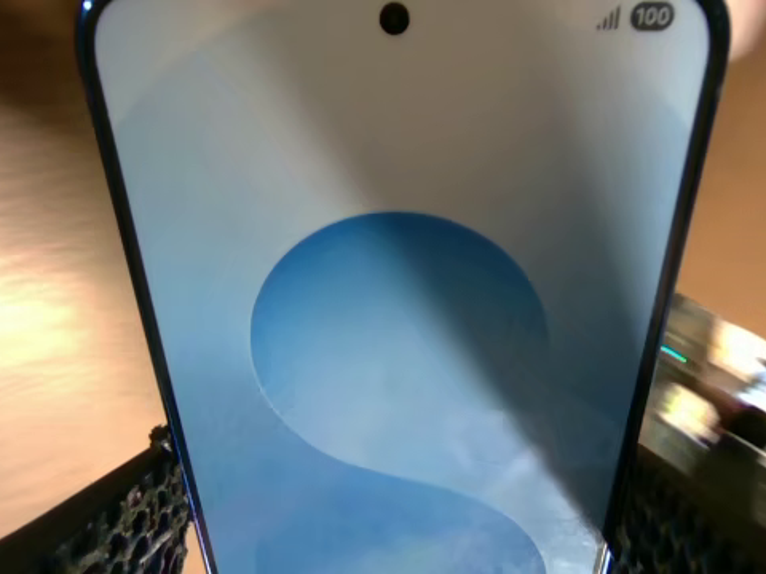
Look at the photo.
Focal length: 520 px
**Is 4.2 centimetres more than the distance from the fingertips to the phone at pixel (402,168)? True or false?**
false

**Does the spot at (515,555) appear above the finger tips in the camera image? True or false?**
false

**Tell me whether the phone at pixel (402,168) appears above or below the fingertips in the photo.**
above

